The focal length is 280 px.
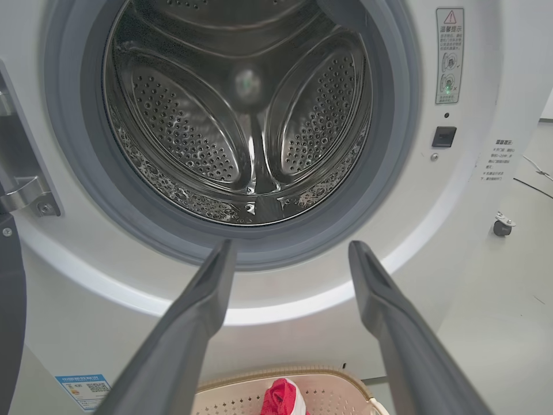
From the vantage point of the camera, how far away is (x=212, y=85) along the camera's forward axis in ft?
1.888

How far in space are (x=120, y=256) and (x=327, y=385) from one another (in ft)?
1.044

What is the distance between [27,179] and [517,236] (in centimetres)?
128.2

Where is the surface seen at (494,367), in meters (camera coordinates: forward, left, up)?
(0.514, -0.446, -0.327)

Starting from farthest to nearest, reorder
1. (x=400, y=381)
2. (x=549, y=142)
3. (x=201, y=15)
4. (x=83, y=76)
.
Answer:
(x=549, y=142)
(x=201, y=15)
(x=83, y=76)
(x=400, y=381)

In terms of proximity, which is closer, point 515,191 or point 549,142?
point 515,191

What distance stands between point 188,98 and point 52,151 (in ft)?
1.221

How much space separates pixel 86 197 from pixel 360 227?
0.937 feet

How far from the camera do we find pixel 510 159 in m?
0.276

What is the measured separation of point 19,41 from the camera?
0.713ft

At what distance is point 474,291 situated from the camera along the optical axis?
70.1 centimetres

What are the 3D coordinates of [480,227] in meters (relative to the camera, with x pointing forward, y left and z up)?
(0.315, -0.244, -0.024)

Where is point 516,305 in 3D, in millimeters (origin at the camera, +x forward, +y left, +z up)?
(653, -618, -252)

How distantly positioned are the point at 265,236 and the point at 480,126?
25.5 cm

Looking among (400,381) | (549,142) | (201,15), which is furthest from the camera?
(549,142)

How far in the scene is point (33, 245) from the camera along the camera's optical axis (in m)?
0.281

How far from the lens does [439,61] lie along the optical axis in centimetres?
24.2

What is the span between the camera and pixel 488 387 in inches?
18.92

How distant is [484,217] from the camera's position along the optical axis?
1.014ft

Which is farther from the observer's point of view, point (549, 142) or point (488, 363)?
point (549, 142)

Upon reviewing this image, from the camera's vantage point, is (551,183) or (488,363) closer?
(488,363)

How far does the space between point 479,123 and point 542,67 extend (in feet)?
0.218

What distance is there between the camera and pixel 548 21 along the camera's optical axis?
21.3cm
